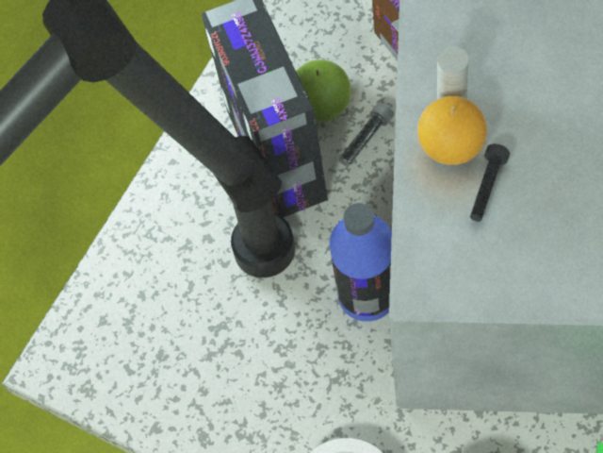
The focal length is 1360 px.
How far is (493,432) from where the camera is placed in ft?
4.682

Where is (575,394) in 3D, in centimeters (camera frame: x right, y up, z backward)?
(27.7, -16.9, -137.6)

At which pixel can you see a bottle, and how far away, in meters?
(362,263), 1.375 meters

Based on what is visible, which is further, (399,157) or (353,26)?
(353,26)

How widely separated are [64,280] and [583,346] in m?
1.507

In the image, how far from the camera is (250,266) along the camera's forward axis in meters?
1.506

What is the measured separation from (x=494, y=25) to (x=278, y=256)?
0.348 metres

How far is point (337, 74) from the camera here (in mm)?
1572

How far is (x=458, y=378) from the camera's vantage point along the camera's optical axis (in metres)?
1.358

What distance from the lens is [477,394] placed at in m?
1.396

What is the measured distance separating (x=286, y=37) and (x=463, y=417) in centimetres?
53.0

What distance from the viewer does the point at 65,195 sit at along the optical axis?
2.675m

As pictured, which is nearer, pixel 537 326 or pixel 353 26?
pixel 537 326

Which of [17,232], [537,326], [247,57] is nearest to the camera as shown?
[537,326]

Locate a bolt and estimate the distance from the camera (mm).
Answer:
(366, 132), 1582 mm

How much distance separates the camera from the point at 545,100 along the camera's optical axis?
52.24 inches

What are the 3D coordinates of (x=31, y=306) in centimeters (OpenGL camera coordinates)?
(-51.0, -15.0, -257.3)

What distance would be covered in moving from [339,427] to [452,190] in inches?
12.16

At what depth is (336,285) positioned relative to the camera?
1461 millimetres
